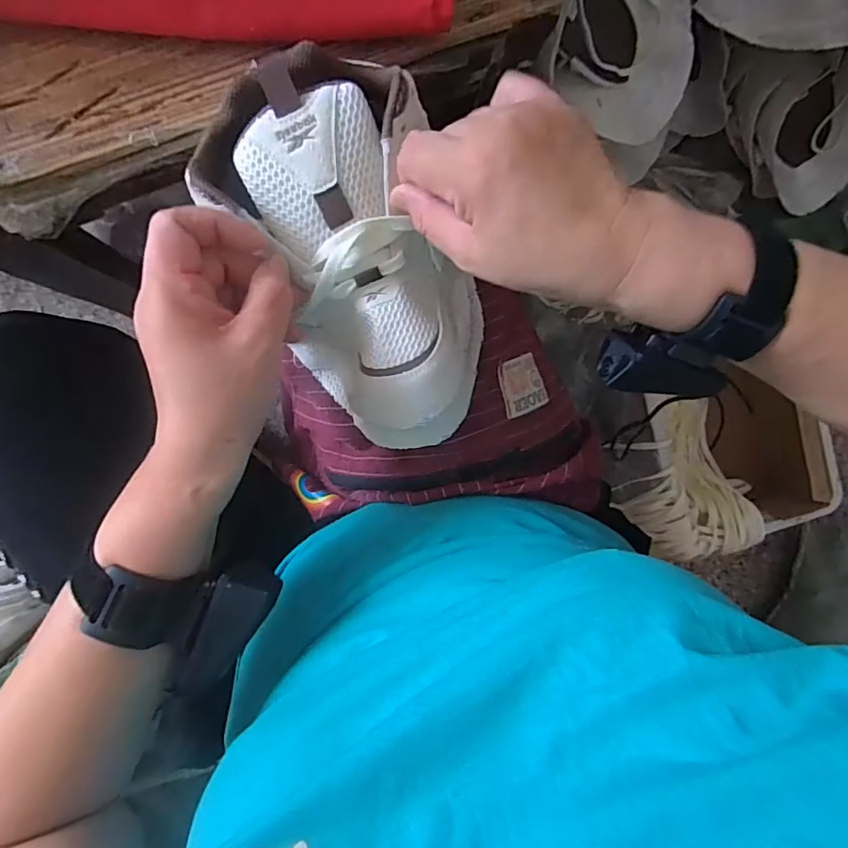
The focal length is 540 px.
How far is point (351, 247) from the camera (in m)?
0.29
